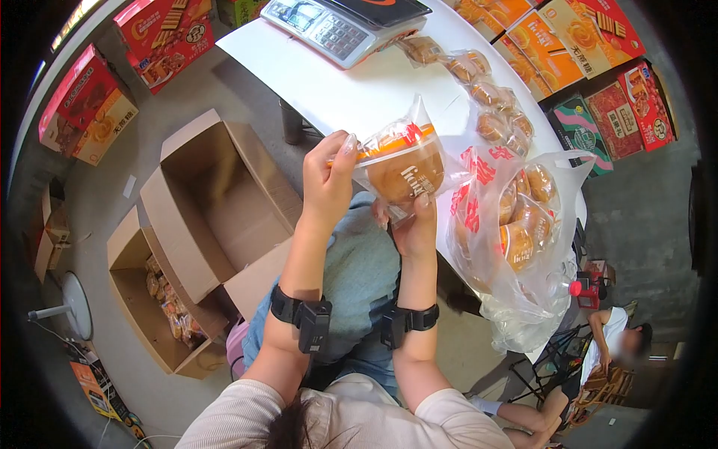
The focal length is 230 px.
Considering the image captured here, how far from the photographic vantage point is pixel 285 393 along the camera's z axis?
0.642 feet

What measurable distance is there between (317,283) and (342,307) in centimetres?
5.8

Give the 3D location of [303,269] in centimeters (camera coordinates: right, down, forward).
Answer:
(-6.2, 5.8, 25.6)

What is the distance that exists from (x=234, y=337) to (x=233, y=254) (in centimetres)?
34.8

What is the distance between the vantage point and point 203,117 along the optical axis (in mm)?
594

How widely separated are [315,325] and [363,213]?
169 millimetres

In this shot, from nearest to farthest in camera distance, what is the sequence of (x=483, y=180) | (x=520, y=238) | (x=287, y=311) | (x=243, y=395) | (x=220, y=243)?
(x=243, y=395) < (x=287, y=311) < (x=520, y=238) < (x=483, y=180) < (x=220, y=243)

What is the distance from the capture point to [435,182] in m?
0.213

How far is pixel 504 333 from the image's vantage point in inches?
17.69

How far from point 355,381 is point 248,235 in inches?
24.50

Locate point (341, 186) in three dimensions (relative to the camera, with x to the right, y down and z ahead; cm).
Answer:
(-1.5, -3.0, 20.7)

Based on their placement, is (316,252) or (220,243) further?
(220,243)

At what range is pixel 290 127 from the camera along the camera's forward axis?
731mm

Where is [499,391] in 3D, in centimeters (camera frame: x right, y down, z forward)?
(102.5, 125.0, 106.6)

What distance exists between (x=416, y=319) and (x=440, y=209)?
0.786ft

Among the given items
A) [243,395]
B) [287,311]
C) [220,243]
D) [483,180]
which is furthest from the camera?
[220,243]

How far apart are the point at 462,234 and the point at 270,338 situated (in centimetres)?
35.3

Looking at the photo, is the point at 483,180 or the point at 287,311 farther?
the point at 483,180

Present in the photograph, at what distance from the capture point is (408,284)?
1.024 feet

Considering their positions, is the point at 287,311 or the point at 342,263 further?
the point at 342,263

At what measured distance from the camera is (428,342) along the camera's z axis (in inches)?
12.13

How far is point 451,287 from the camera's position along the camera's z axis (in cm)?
94.5

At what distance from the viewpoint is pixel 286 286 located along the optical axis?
25.9cm
